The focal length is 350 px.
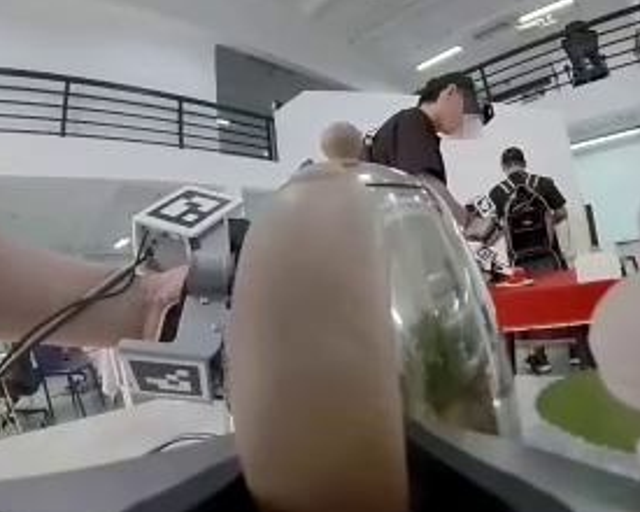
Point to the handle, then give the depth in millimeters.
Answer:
[313, 399], 83 millimeters

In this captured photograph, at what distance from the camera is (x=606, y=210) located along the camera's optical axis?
396.7cm

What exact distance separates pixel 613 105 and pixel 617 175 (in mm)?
1135

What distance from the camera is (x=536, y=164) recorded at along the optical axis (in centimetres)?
275.1

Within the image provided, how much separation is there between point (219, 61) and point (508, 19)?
5811 millimetres

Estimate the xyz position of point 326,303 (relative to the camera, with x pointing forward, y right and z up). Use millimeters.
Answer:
(85, 2, -12)

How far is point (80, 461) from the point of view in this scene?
0.300 metres

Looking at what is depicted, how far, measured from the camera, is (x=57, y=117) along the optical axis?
355.5 centimetres

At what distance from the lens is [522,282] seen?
4.024ft

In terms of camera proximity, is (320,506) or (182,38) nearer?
(320,506)

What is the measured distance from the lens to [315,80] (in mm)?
6518

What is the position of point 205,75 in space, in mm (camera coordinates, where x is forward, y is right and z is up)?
(4923, -1772, 2725)

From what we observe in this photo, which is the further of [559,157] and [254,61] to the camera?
[254,61]

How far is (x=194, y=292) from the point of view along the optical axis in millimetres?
242

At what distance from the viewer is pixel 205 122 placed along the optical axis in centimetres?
492.9

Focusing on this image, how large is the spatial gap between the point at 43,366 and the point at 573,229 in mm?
4631

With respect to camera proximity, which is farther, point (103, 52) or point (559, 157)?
point (103, 52)

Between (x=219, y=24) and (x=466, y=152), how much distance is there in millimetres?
4565
